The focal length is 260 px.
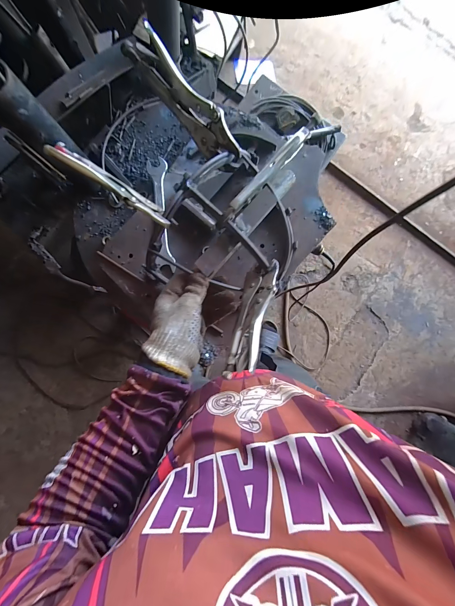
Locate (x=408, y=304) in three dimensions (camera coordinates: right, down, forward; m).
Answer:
(0.912, 0.009, 1.323)

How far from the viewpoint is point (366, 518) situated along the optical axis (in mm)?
182

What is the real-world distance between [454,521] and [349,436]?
0.080m

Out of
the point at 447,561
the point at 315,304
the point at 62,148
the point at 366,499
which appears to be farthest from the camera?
the point at 315,304

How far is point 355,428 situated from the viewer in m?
0.231

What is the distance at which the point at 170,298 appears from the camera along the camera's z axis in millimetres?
353

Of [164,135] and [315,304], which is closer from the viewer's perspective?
[164,135]

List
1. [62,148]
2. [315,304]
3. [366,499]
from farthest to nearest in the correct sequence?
[315,304], [62,148], [366,499]

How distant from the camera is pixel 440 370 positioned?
1.336 m

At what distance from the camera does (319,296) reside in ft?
4.336

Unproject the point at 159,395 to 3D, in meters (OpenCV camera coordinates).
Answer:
(-0.080, 0.108, 0.306)

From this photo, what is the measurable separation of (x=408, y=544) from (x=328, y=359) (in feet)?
4.071

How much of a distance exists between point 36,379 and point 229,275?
1306 millimetres

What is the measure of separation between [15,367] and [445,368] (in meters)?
2.159

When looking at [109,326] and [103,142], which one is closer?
[103,142]

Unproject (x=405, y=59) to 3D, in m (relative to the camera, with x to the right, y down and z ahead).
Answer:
(1.081, -1.486, 1.595)

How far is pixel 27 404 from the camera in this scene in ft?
4.139

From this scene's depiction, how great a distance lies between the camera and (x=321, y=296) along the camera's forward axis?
1320mm

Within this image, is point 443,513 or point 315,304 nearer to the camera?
point 443,513

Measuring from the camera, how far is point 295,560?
0.165m

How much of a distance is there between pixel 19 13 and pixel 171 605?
752 millimetres

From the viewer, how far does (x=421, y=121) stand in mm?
1525

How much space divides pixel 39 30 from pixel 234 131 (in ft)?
1.174
